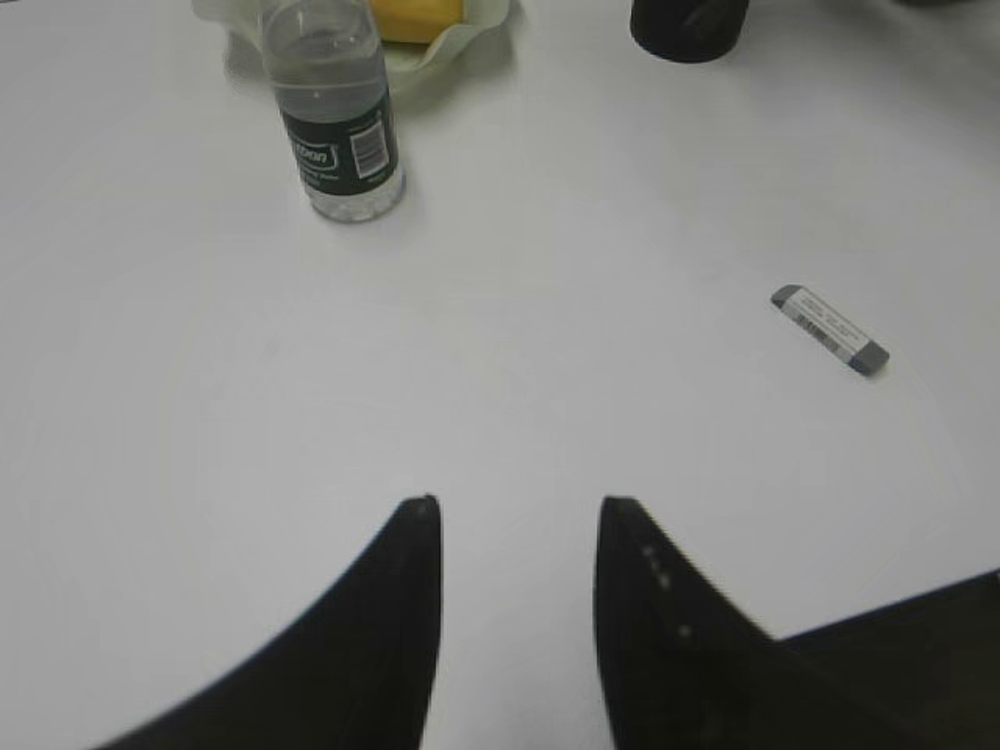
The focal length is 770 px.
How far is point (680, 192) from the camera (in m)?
0.471
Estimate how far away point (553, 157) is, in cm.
48.7
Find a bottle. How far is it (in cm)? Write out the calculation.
Position in the image: (324, 63)
Edge pixels: (283, 118), (389, 100)
Span in pixels = √((389 − 283)² + (118 − 100)²) = 108 px
True span ≈ 5.5 cm
Distance from the camera = focal length × true span ÷ span in pixels = 770 × 5.5 ÷ 108 = 39.2 cm
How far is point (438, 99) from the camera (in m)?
0.517
